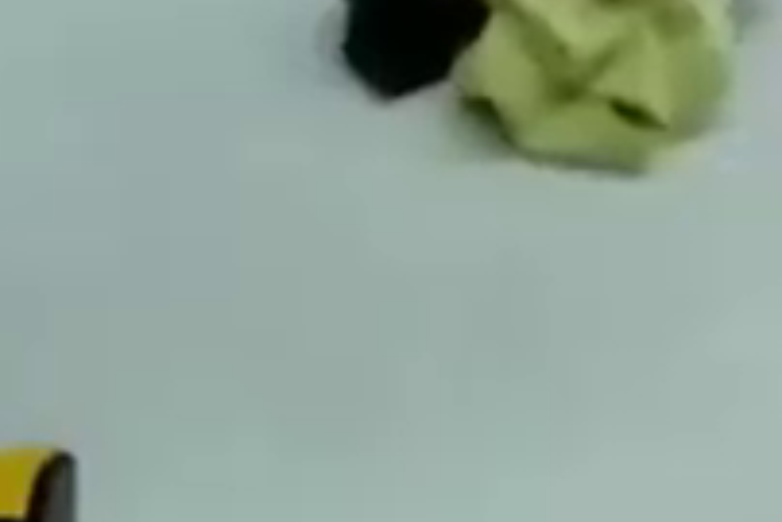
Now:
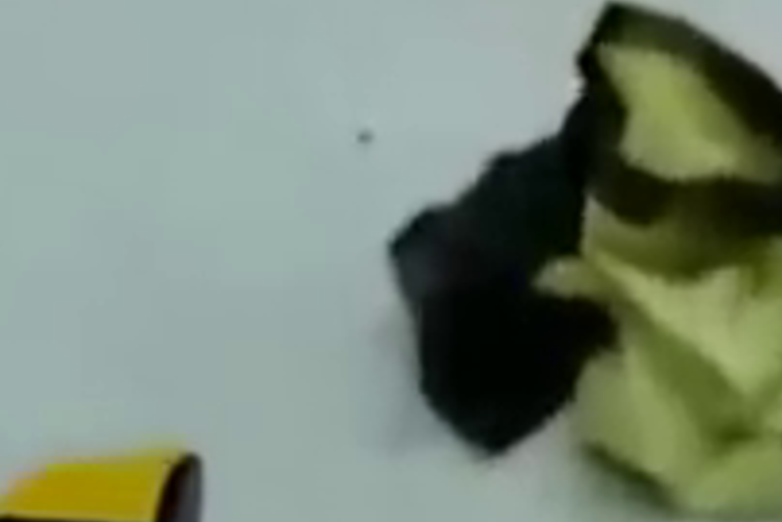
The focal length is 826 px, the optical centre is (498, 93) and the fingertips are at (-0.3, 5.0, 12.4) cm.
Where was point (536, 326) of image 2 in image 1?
[429, 10]
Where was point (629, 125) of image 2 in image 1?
out of view
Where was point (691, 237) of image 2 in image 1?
out of view
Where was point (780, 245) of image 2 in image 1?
out of view
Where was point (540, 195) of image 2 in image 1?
out of view
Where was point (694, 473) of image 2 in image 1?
[535, 115]
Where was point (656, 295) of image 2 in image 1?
out of view
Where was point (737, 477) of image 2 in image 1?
[570, 124]
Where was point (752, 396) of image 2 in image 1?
[584, 64]
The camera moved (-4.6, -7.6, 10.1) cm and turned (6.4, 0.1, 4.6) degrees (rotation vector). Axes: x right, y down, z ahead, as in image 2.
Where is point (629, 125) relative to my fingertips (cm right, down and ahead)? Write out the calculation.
In image 1: out of view, so can't triangulate
Depth ~ 27.8 cm
Right of the camera = (x - centre x) * depth / focal length = (629 - 498) * 27.8 / 826 = 4.4 cm
Down from the camera = (y - centre y) * depth / focal length = (125 - 93) * 27.8 / 826 = 1.1 cm
Offset = (right, down, depth) - fingertips = (4.4, 1.1, 27.8) - (-0.3, 5.0, 12.4) = (4.7, -3.9, 15.4) cm
Between the fingers? no
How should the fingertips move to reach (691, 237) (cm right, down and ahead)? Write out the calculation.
In image 1: out of view, so can't triangulate
Depth ~ 28.1 cm
Right of the camera ~ 6.8 cm
Down from the camera ~ 5.1 cm
Offset = (right, down, depth) - fingertips = (6.8, 5.1, 28.1) - (-0.3, 5.0, 12.4) = (7.1, 0.1, 15.7) cm
Between the fingers? no
